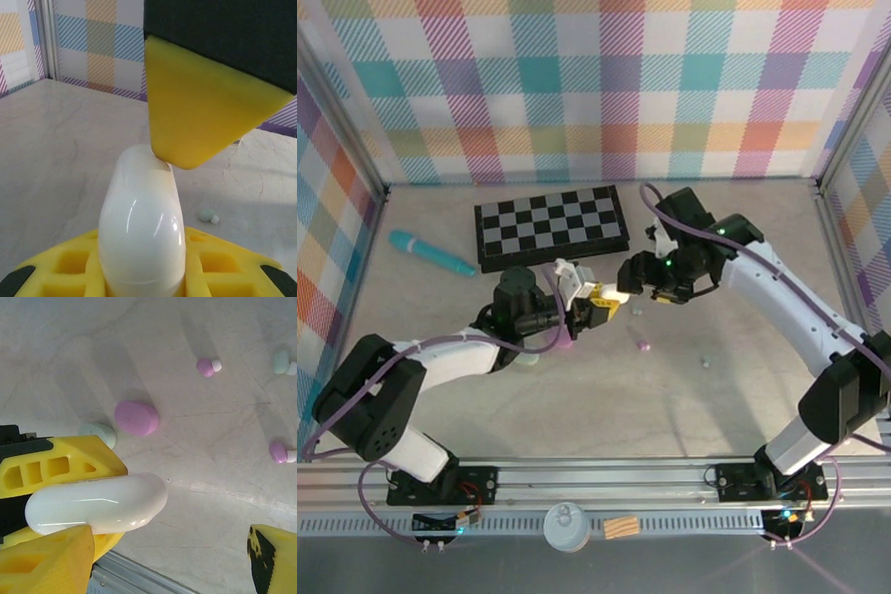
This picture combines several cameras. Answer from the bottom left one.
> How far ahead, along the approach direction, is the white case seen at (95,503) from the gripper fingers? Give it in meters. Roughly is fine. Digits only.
0.01
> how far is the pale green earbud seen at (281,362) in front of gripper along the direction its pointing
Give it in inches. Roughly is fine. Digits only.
7
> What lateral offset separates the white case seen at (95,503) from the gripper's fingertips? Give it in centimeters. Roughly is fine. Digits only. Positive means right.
-3
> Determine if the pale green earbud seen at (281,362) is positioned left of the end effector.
No.
